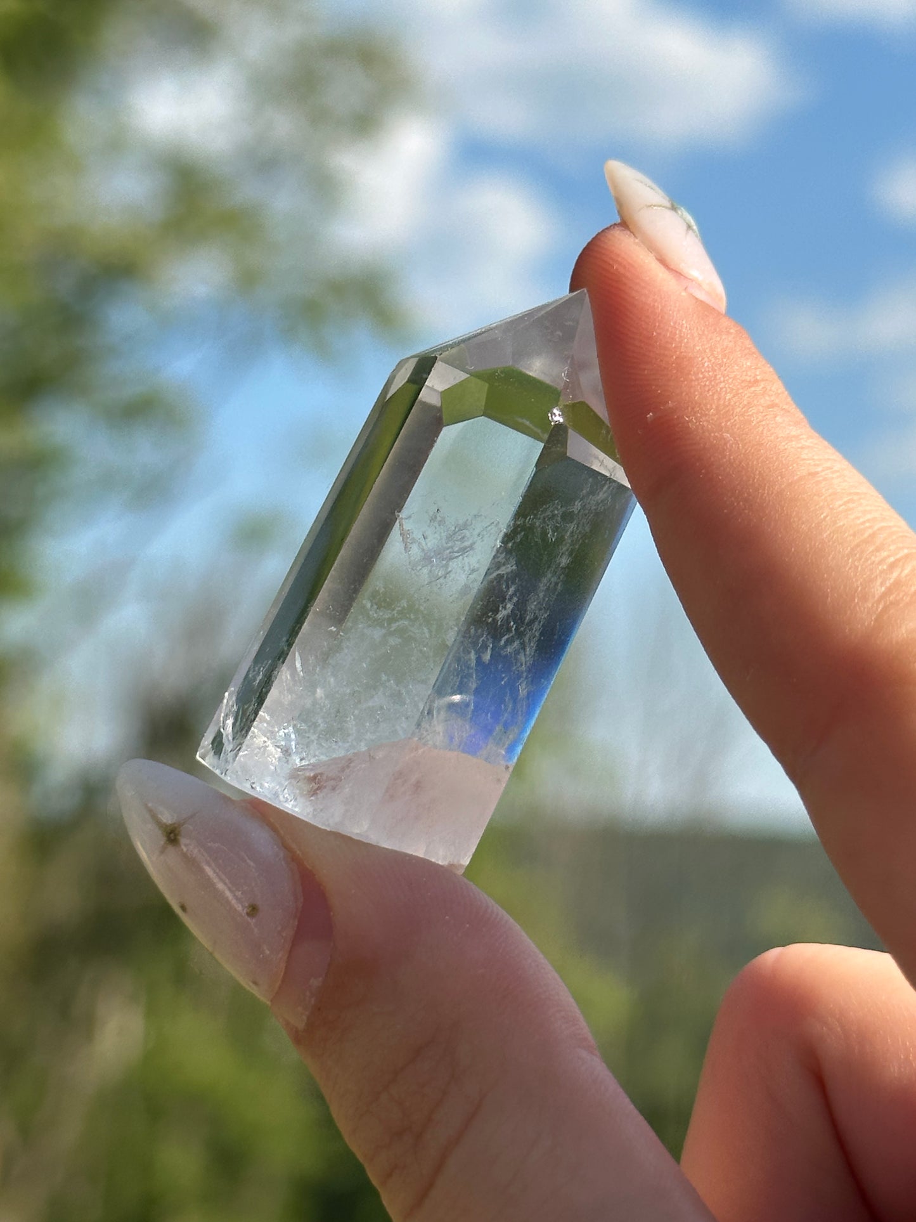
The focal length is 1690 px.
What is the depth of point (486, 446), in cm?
14.0
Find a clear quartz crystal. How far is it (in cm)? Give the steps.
Position in the image: (433, 593)
Edge pixels: (321, 822), (580, 295)
Span in pixels = sqrt((580 - 321)^2 + (822 - 295)^2) = 587 px
Real span ≈ 4.9 cm
Depth = focal length * real span / span in pixels = 1690 * 4.9 / 587 = 14.1 cm
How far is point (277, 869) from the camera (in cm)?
13.7
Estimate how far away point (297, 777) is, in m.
0.139
